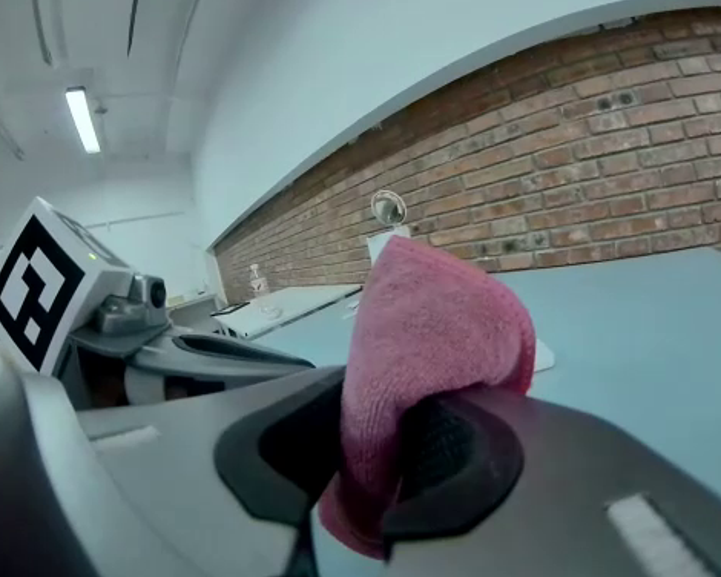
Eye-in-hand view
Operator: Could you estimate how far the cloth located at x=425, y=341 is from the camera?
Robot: About 9 centimeters
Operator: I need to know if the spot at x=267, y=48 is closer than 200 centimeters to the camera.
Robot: Yes
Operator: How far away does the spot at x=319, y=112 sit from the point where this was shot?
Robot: About 84 centimeters
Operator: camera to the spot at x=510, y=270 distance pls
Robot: About 66 centimeters
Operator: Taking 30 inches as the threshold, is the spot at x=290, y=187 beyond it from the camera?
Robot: Yes
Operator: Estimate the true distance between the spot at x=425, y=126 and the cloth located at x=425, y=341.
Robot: About 87 centimeters
